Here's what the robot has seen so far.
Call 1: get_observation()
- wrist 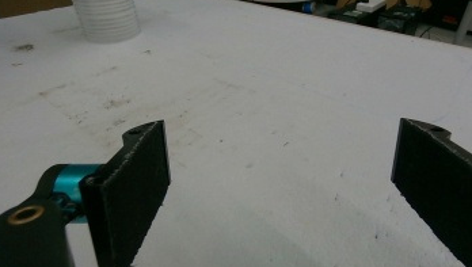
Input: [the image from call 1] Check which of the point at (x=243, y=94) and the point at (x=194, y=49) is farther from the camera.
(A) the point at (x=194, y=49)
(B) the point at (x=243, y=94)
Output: (A) the point at (x=194, y=49)
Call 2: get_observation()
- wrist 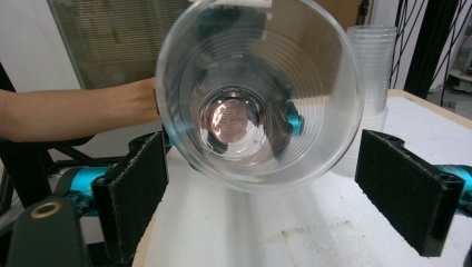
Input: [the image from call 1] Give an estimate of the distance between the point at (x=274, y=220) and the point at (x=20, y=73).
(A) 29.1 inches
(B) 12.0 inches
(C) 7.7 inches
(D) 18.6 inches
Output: (B) 12.0 inches
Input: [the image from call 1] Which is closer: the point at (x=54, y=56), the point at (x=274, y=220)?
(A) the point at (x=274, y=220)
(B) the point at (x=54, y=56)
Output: (A) the point at (x=274, y=220)
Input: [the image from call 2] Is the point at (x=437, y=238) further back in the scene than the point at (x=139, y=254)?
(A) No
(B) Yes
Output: (A) No
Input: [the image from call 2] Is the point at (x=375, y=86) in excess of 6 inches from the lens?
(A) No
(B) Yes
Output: (B) Yes
